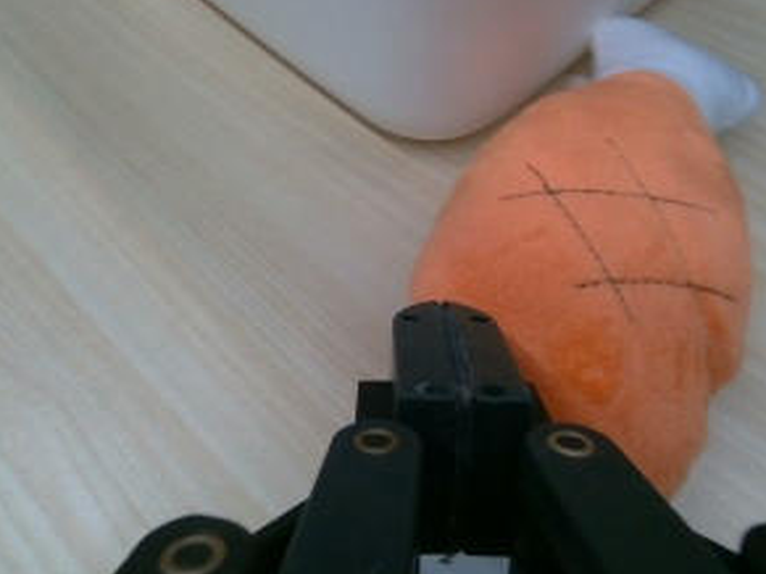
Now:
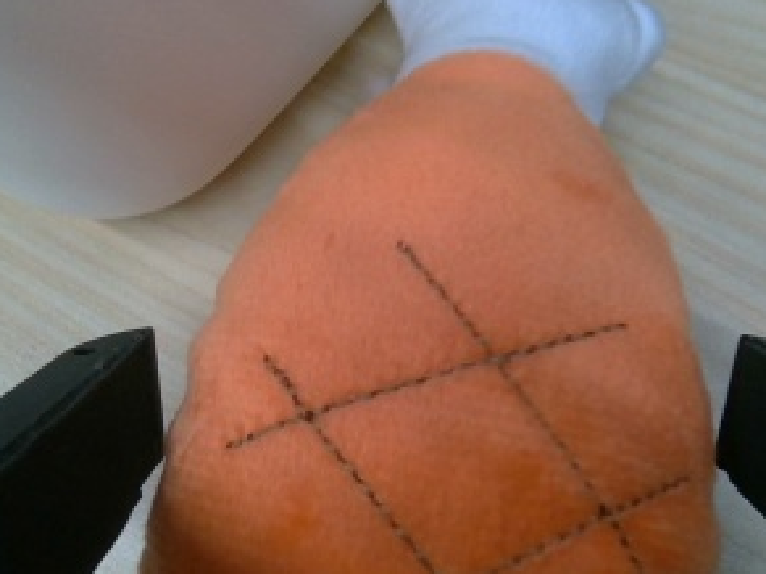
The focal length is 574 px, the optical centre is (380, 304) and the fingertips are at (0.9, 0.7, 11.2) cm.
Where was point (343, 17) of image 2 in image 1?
[566, 50]
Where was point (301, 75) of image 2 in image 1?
[540, 79]
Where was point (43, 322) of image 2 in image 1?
[356, 199]
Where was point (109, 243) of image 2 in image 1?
[399, 159]
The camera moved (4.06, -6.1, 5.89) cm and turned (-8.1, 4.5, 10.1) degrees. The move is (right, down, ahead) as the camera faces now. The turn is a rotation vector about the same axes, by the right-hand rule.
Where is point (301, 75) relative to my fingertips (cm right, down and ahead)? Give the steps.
Same point in image 1: (540, 79)
Lens distortion: small
With the camera's turn undone = (540, 79) rotated by (8.1, -4.5, -10.1) degrees = (451, -38)
Parallax in x = 451 - 301 = 150 px
Pixels from centre = 451 - 380 = 71 px
Depth = (focal length * move right - pixels from centre * move ahead) / parallax = (574 * 4.06 - 71 * 5.89) / 150 = (2330.44 - 418.19) / 150 = 1912.25 / 150 = 12.7 cm
Right of the camera = (x - centre x) * depth / focal length = (301 - 380) * 12.7 / 574 = -1.7 cm
Down from the camera = (y - centre y) * depth / focal length = (75 - 304) * 12.7 / 574 = -5.1 cm
Offset = (right, down, depth) - fingertips = (-1.7, -5.1, 12.7) - (0.9, 0.7, 11.2) = (-2.6, -5.8, 1.5) cm
Between the fingers? no
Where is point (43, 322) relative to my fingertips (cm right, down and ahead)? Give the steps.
Same point in image 1: (356, 199)
Lens distortion: small
With the camera's turn undone = (356, 199) rotated by (8.1, -4.5, -10.1) degrees = (283, 122)
Parallax in x = 283 - 43 = 240 px
Pixels from centre = 283 - 380 = -97 px
Depth = (focal length * move right - pixels from centre * move ahead) / parallax = (574 * 4.06 - (-97) * 5.89) / 240 = (2330.44 - (-571.33)) / 240 = 2901.77 / 240 = 12.1 cm
Right of the camera = (x - centre x) * depth / focal length = (43 - 380) * 12.1 / 574 = -7.1 cm
Down from the camera = (y - centre y) * depth / focal length = (322 - 304) * 12.1 / 574 = 0.4 cm
Offset = (right, down, depth) - fingertips = (-7.1, 0.4, 12.1) - (0.9, 0.7, 11.2) = (-8.0, -0.3, 0.9) cm
Between the fingers? no
